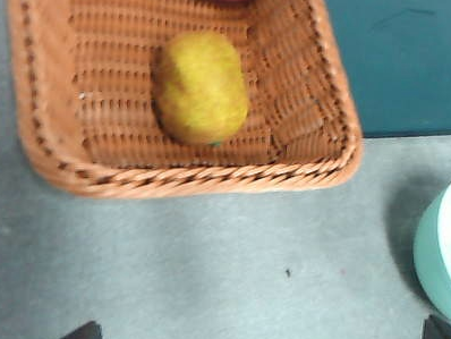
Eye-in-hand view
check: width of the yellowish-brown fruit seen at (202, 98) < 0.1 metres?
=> yes
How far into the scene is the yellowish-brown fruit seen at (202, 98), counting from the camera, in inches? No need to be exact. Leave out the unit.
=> 12
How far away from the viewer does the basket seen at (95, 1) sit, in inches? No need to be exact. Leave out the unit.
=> 14
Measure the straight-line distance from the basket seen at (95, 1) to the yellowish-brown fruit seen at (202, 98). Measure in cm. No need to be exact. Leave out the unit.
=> 12
